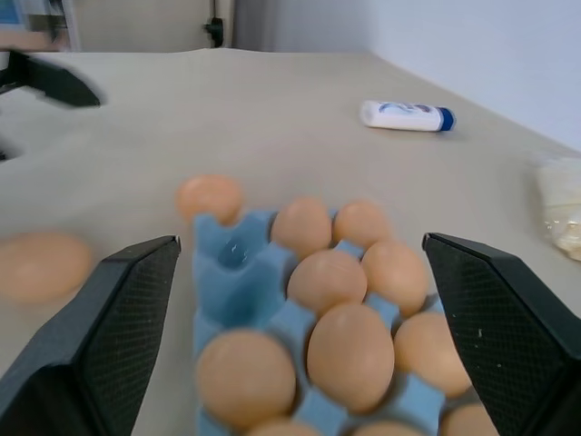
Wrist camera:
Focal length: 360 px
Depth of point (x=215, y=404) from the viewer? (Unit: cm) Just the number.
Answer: 14.4
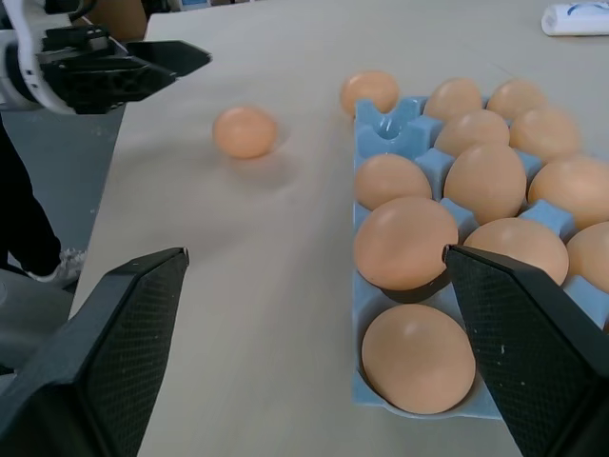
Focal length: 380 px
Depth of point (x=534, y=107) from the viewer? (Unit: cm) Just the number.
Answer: 26.2
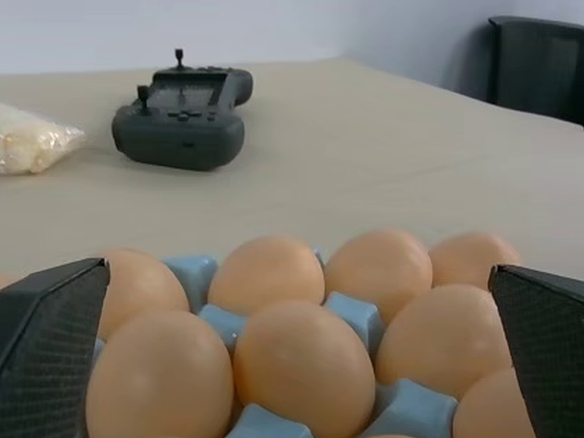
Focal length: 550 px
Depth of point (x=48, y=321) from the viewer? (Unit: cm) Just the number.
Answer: 7.3
